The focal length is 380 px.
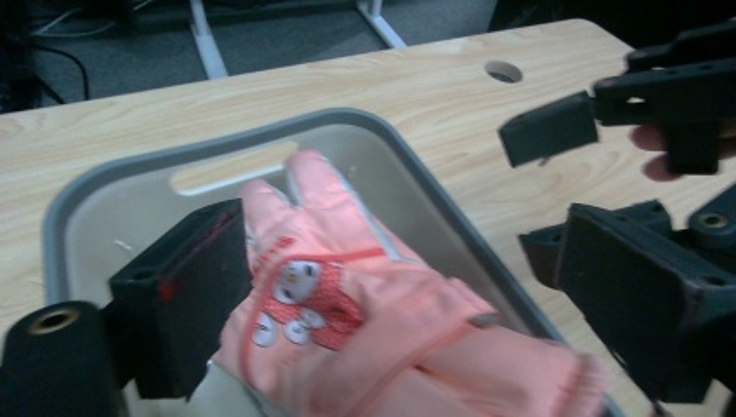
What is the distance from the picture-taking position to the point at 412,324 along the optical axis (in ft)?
0.432

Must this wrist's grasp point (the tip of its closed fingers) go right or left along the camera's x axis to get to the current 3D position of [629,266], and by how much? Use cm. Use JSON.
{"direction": "right", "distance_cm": 4.0}

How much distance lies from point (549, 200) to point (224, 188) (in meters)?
0.282

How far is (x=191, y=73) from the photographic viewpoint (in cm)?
135.2

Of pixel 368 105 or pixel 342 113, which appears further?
pixel 368 105

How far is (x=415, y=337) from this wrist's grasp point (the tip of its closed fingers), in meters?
0.040

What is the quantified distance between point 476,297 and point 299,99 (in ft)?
1.027

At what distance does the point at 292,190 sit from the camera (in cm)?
19.3

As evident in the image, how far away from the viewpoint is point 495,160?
0.374m

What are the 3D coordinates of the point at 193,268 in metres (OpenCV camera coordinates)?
(-0.034, 0.012, 0.074)

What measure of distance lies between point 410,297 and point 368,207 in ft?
0.525

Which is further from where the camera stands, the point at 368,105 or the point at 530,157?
the point at 368,105

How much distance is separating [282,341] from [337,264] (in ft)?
0.129

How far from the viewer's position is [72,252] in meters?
0.184

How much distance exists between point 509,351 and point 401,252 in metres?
0.063

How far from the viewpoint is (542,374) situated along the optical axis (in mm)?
114

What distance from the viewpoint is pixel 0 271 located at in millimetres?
249

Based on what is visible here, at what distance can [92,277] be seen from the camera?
0.196 meters

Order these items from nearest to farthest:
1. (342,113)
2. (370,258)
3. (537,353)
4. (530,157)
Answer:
(537,353)
(370,258)
(530,157)
(342,113)

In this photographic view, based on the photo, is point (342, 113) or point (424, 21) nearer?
point (342, 113)

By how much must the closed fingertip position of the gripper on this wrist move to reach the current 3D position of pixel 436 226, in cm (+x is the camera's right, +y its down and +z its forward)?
(3.2, 0.3, 11.6)

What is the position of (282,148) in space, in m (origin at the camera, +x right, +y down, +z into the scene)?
(-0.057, -0.040, 0.252)

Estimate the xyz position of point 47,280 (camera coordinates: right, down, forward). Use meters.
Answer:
(-0.140, 0.031, 0.163)

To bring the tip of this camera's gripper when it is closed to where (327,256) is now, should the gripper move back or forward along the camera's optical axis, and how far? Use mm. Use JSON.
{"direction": "forward", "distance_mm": 46}

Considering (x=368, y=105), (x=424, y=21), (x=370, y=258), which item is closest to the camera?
(x=370, y=258)

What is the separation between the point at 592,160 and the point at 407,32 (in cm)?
148.6

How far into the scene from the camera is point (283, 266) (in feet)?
0.512
